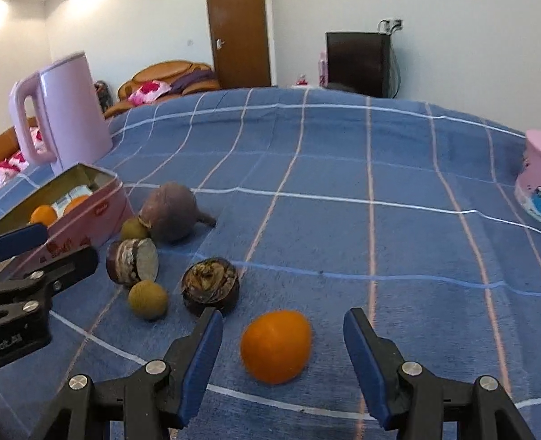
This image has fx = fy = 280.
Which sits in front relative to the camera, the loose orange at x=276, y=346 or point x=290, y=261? loose orange at x=276, y=346
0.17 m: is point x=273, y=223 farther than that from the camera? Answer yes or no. Yes
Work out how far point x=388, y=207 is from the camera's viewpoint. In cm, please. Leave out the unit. 23.4
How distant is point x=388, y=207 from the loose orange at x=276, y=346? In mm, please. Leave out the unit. 173
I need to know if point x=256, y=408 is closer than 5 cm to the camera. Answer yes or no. No
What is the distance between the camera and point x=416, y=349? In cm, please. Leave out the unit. 12.5
